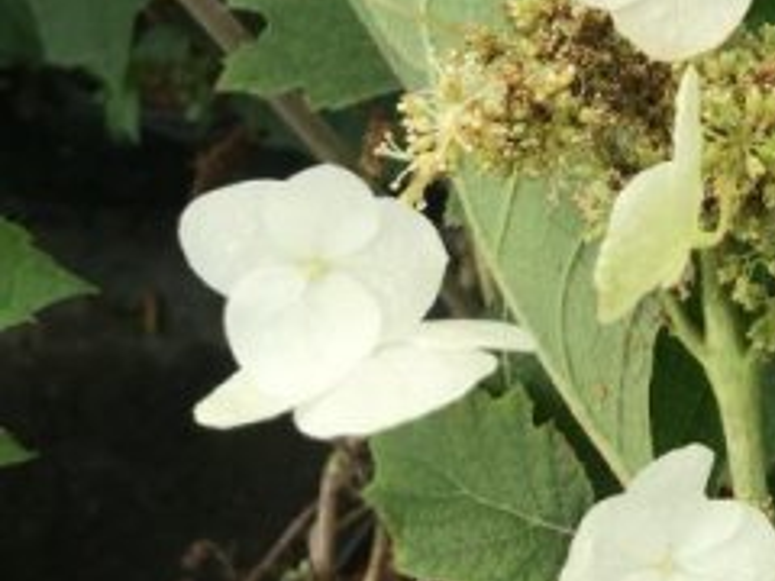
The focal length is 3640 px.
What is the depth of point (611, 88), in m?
0.46
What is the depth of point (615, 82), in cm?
45.7
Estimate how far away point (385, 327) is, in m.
0.44
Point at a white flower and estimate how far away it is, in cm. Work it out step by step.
Position in the image: (330, 308)
Endpoints: (188, 208), (460, 395)
Apparent size = sqrt((460 - 188)^2 + (395 - 208)^2) = 330 px
Actual size: about 4.0 cm
Depth = focal length * actual size / apparent size = 3640 * 4.0 / 330 = 44.1 cm
